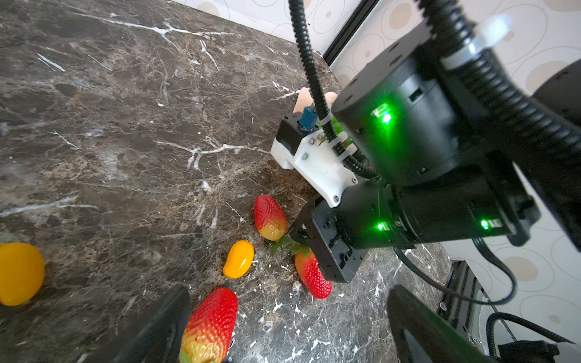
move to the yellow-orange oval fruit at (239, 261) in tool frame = 0.050 m left, then 0.079 m down, then 0.095 m forward
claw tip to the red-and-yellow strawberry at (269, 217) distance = 0.154 m
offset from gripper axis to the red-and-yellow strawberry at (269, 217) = 0.020 m left, then 0.060 m down
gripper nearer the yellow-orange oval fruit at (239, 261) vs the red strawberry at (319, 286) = the yellow-orange oval fruit
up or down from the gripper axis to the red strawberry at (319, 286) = down
